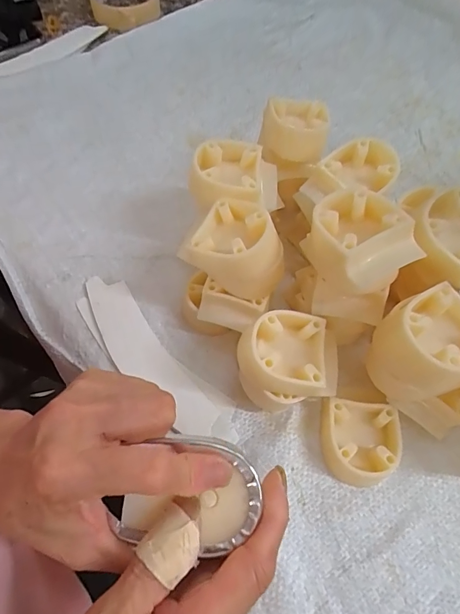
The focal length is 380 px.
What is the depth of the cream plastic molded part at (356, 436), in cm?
24.6
